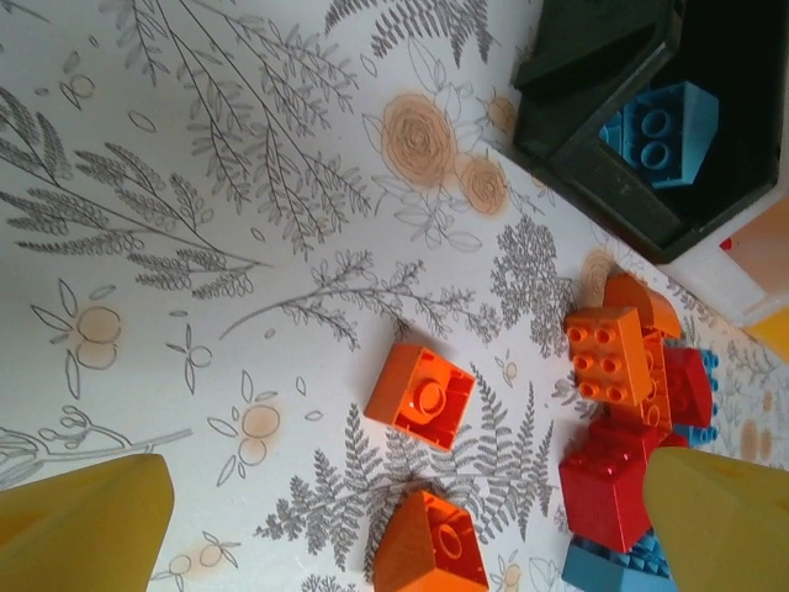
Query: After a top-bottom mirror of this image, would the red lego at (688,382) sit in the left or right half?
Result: right
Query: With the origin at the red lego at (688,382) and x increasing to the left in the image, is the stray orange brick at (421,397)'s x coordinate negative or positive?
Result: positive
